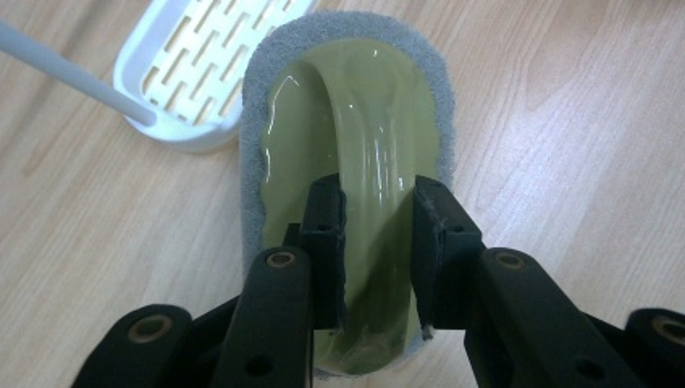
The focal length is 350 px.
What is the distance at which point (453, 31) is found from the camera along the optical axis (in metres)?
0.187

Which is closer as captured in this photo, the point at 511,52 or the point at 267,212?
the point at 267,212

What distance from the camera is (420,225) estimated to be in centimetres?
8.9

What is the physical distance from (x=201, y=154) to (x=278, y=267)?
14.0 centimetres

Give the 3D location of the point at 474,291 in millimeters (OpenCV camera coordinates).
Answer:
(29, 21, 76)

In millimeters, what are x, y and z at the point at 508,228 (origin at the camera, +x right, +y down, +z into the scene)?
(83, 17, 175)

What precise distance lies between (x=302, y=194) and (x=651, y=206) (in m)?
0.175

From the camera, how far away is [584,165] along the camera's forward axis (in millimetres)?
175

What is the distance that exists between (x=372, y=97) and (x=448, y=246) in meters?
0.047

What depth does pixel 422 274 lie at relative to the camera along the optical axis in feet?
0.286

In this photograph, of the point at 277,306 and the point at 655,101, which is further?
the point at 655,101

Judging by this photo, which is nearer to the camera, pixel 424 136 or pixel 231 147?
pixel 424 136

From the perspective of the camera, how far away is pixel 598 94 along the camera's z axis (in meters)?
0.178

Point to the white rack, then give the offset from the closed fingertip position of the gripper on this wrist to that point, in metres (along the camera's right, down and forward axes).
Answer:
[194,73], offset (-0.086, -0.064, 0.069)

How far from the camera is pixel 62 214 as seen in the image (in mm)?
192

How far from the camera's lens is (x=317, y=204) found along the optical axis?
3.42 inches

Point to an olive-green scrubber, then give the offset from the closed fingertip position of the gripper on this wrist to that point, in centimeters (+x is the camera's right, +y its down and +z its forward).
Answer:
(356,104), offset (-0.6, -2.7, -1.5)

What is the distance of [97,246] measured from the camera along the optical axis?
0.188 metres

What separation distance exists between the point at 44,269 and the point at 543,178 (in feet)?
0.880
